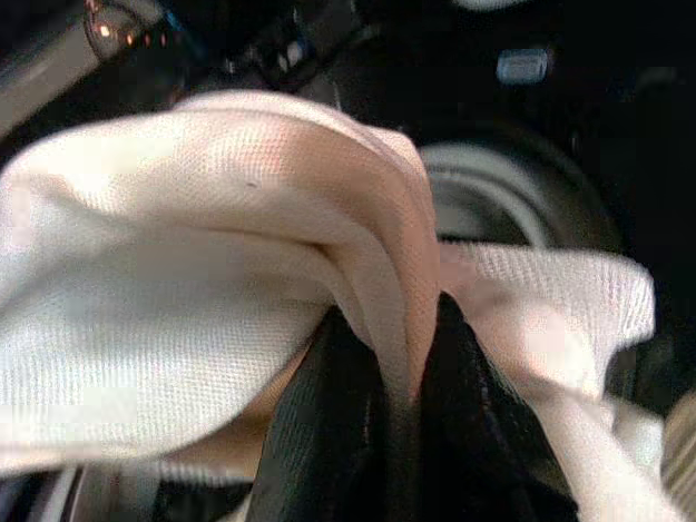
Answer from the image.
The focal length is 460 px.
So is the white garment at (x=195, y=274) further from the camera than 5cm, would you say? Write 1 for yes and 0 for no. 1
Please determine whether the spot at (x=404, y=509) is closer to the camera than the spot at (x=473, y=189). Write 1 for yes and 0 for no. 1
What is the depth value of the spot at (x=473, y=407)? Approximately 6.1cm
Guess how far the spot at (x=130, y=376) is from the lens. Approximately 8.3cm
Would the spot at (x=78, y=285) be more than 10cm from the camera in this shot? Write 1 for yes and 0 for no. 0
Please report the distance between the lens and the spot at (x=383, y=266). Approximately 6.4cm
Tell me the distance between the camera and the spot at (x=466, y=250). Approximately 12.7cm
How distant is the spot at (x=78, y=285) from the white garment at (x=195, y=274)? Approximately 2.3cm
